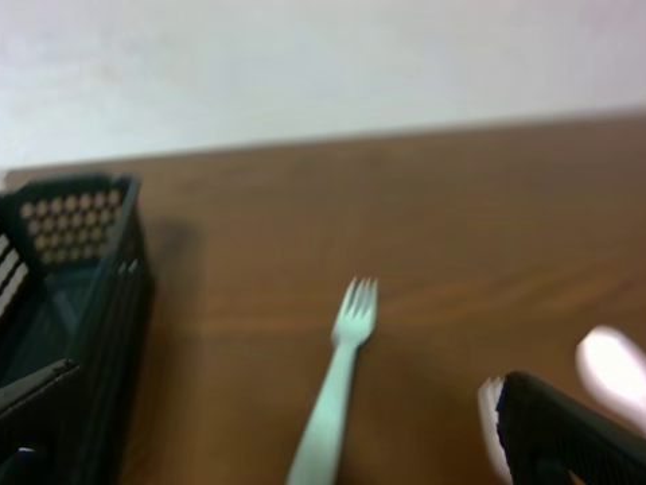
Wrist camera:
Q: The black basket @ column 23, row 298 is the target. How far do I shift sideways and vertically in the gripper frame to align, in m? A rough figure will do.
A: It's 0.23 m left and 0.12 m down in the gripper's frame.
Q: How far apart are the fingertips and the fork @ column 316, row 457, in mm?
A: Around 165 mm to the fork @ column 316, row 457.
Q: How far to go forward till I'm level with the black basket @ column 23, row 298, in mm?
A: 237 mm ahead.
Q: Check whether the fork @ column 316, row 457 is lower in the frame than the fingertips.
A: Yes.
